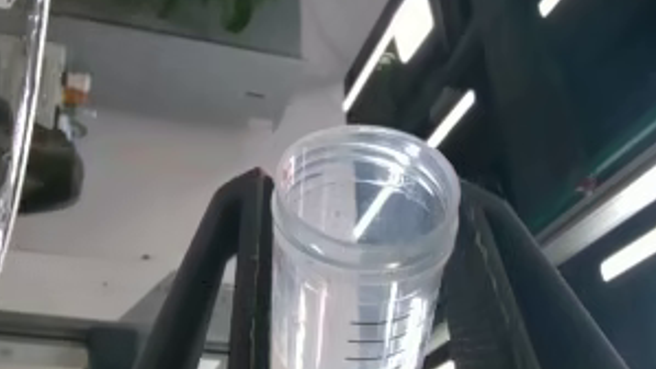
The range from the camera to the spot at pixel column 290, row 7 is 3.54 m.
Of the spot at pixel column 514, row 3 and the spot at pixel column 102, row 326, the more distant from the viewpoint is the spot at pixel column 514, row 3.
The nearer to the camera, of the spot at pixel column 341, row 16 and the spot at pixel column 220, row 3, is the spot at pixel column 220, row 3.
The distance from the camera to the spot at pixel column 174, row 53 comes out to 3.35 m.
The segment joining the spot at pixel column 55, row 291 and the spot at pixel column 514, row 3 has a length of 3.92 m.
